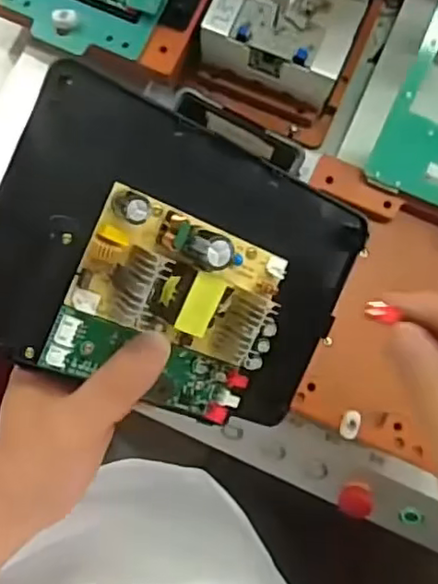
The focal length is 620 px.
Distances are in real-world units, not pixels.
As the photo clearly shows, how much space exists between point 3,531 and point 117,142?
7.58 inches

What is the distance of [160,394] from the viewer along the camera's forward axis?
30.1cm

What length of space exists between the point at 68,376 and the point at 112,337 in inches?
1.07

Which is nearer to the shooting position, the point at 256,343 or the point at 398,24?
the point at 256,343

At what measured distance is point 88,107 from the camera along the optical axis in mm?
262

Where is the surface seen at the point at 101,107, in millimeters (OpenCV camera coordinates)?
(-51, -80, 265)

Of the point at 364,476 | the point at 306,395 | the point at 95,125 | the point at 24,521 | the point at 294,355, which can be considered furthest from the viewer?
the point at 364,476

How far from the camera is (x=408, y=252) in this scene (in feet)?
1.68

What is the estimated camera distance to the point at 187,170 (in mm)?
294

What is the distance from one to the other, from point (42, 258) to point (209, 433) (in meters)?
0.32

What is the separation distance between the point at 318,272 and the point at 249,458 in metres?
0.26

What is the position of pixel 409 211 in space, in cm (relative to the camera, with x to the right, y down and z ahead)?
(15.3, -6.5, 50.9)

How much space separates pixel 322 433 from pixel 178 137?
337 millimetres

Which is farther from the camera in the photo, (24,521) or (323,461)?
(323,461)

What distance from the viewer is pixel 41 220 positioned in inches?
10.57

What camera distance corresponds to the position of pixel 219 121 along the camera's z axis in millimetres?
530

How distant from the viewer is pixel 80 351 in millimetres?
283

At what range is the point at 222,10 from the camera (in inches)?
19.99

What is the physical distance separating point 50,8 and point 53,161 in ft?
1.04

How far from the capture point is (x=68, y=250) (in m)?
0.27

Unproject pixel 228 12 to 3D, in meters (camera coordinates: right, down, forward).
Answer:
(0.007, -0.230, 0.507)

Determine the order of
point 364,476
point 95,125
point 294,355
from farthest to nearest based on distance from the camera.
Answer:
point 364,476 > point 294,355 > point 95,125
